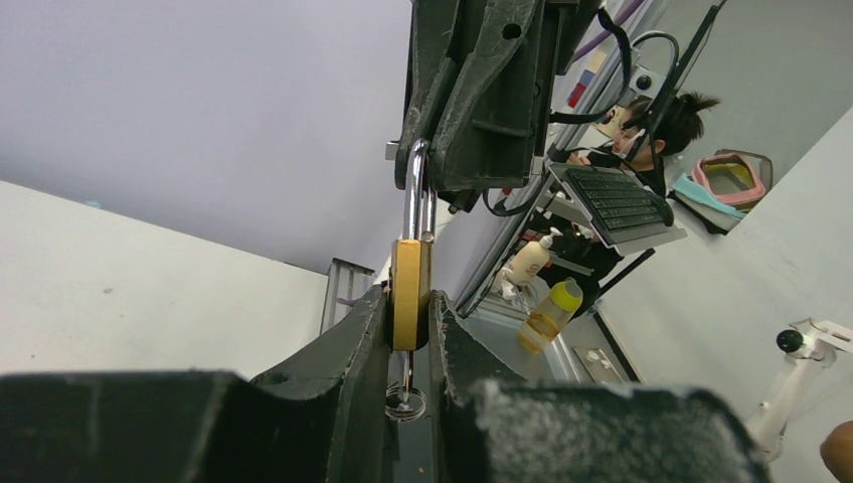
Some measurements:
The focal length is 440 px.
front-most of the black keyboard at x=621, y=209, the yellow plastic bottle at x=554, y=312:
the black keyboard
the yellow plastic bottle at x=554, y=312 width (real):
7.2 cm
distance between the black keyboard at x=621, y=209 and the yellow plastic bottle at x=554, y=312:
26.8 cm
